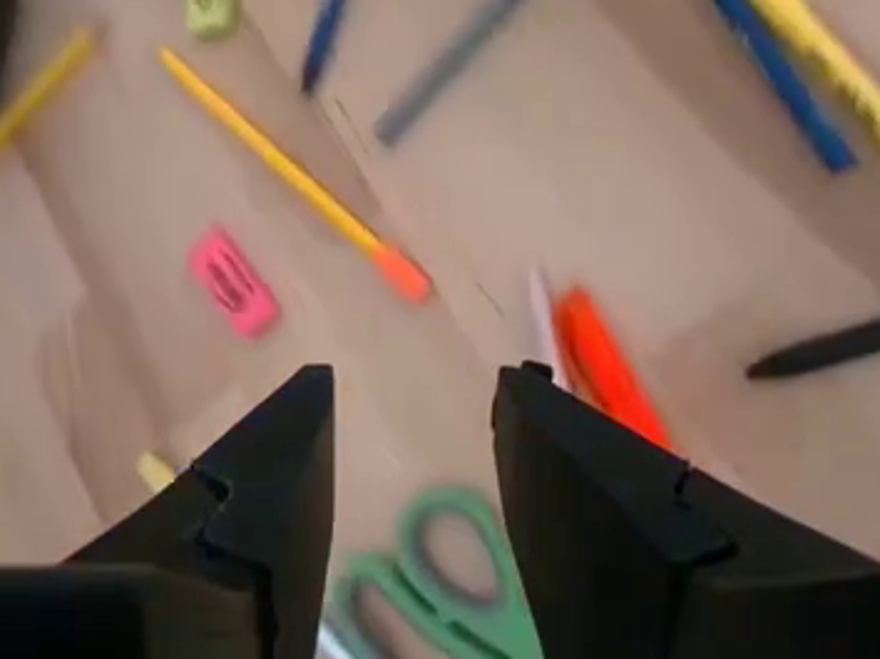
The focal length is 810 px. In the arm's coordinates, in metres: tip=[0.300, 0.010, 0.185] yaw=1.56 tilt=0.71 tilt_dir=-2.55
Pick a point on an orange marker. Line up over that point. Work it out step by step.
Orange marker: pixel (610, 366)
Going straight down, the gripper lands at: (621, 421)
Gap right in the image ≈ -0.002 m
Gap up in the image ≈ 0.018 m
Image right, in the arm's axes = (cos(yaw), sin(yaw)) = (cos(1.56), sin(1.56)) = (0.011, 1.000)
Image up, in the arm's axes = (-sin(yaw), cos(yaw)) = (-1.000, 0.011)
Move = gap right × image right + gap up × image up = -0.002 × (0.011, 1.000) + 0.018 × (-1.000, 0.011) = (-0.018, -0.002) m
Target = tip + move = (0.300, 0.010) + (-0.018, -0.002) = (0.282, 0.008) m
Distance to move = √((-0.018)² + (-0.002)²) = 0.018 m
Lined up already (within 0.02 m)? 0.018 < 0.02, so yes
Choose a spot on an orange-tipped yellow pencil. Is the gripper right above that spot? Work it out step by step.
Orange-tipped yellow pencil: pixel (294, 175)
Going straight down, the gripper lands at: (621, 421)
Gap right in the image ≈ -0.123 m
Gap up in the image ≈ 0.102 m
Image right, in the arm's axes = (cos(yaw), sin(yaw)) = (cos(1.56), sin(1.56)) = (0.011, 1.000)
Image up, in the arm's axes = (-sin(yaw), cos(yaw)) = (-1.000, 0.011)
Move = gap right × image right + gap up × image up = -0.123 × (0.011, 1.000) + 0.102 × (-1.000, 0.011) = (-0.103, -0.122) m
Target = tip + move = (0.300, 0.010) + (-0.103, -0.122) = (0.197, -0.112) m
Distance to move = √((-0.103)² + (-0.122)²) = 0.160 m
Lined up (within 0.02 m)? 0.160 ≥ 0.02, so no
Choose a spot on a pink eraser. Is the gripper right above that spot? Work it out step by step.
Pink eraser: pixel (229, 284)
Going straight down, the gripper lands at: (621, 421)
Gap right in the image ≈ -0.154 m
Gap up in the image ≈ 0.057 m
Image right, in the arm's axes = (cos(yaw), sin(yaw)) = (cos(1.56), sin(1.56)) = (0.011, 1.000)
Image up, in the arm's axes = (-sin(yaw), cos(yaw)) = (-1.000, 0.011)
Move = gap right × image right + gap up × image up = -0.154 × (0.011, 1.000) + 0.057 × (-1.000, 0.011) = (-0.059, -0.153) m
Target = tip + move = (0.300, 0.010) + (-0.059, -0.153) = (0.241, -0.143) m
Distance to move = √((-0.059)² + (-0.153)²) = 0.164 m
Lined up (within 0.02 m)? 0.164 ≥ 0.02, so no
